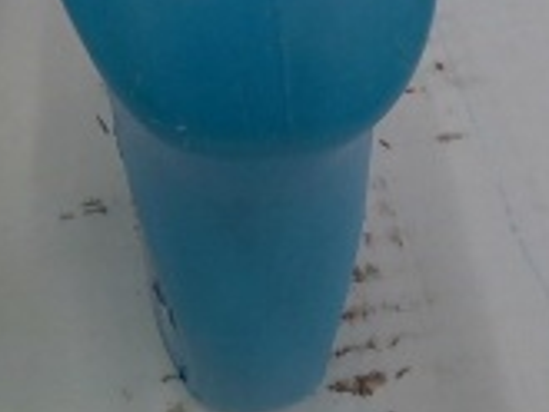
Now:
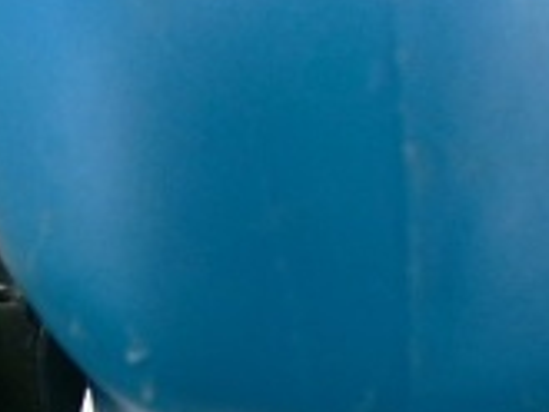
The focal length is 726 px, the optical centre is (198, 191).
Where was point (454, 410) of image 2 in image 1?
on the gripper
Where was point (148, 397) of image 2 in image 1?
on the gripper
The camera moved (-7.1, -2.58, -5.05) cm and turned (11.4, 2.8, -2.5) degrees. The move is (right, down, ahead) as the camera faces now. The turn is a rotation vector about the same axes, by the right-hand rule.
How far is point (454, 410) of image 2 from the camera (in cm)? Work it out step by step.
Match in image 1: it moves with the camera, so can't triangulate
Depth by eye ~ 5.3 cm
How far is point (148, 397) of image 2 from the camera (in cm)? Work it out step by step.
Match in image 1: it moves with the camera, so can't triangulate
Depth by eye ~ 5.4 cm
